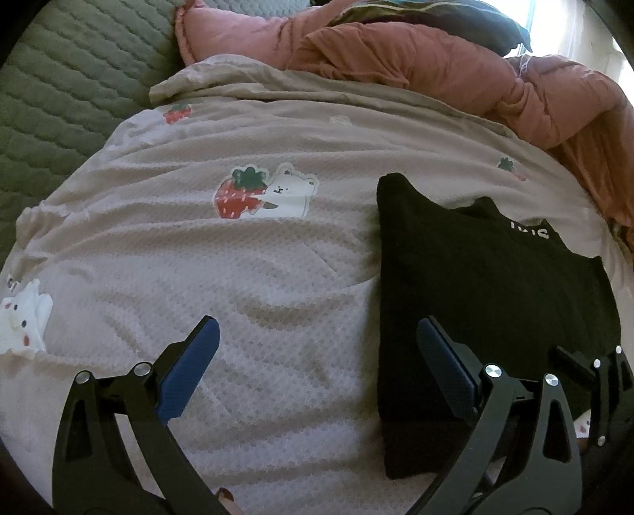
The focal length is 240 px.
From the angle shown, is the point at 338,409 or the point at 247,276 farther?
the point at 247,276

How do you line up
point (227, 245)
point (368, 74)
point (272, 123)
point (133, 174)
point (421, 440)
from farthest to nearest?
point (368, 74)
point (272, 123)
point (133, 174)
point (227, 245)
point (421, 440)

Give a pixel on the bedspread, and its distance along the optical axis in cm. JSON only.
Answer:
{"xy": [238, 277], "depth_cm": 16.2}

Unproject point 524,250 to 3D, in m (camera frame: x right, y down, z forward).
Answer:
(0.233, -0.002, 0.200)

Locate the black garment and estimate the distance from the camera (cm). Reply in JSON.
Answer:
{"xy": [495, 293], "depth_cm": 15.3}

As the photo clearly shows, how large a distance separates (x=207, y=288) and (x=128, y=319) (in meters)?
0.07

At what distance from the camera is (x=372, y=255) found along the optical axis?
187mm

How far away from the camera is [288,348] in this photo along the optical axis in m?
0.14

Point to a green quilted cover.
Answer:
(60,87)

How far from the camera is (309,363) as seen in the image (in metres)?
0.13

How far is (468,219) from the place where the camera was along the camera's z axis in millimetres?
214

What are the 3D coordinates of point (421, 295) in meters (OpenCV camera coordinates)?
(0.069, 0.028, 0.150)

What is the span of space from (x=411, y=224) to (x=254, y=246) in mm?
119

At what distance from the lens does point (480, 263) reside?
172 millimetres

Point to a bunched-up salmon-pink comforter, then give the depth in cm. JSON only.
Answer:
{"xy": [456, 67], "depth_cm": 31.4}

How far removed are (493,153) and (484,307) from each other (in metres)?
0.35

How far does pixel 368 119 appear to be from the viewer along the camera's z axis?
0.34m

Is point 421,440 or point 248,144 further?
point 248,144

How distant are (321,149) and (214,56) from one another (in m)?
0.35

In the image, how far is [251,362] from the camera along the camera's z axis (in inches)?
5.01

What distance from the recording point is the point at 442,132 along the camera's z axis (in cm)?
33.4
